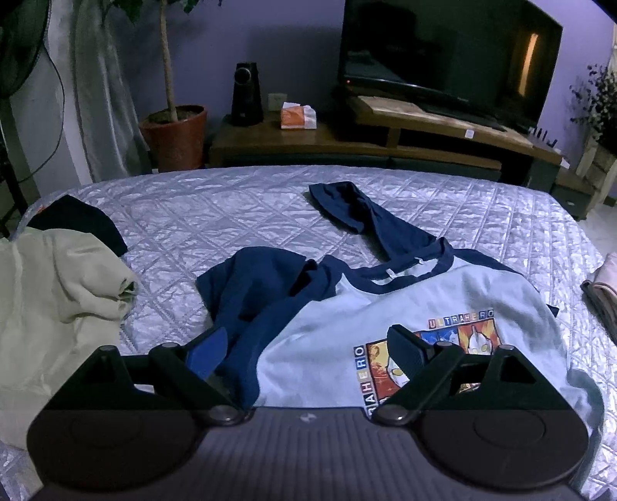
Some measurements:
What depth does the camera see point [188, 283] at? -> The depth of point [188, 283] is 30.5 centimetres.
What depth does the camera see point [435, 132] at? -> The depth of point [435, 132] is 89.8 centimetres.
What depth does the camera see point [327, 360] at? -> The depth of point [327, 360] is 23.6 centimetres.
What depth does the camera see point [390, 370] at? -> The depth of point [390, 370] is 23.0 centimetres.
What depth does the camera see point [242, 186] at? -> The depth of point [242, 186] is 43.8 centimetres.
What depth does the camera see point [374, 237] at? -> The depth of point [374, 237] is 37.4 centimetres.
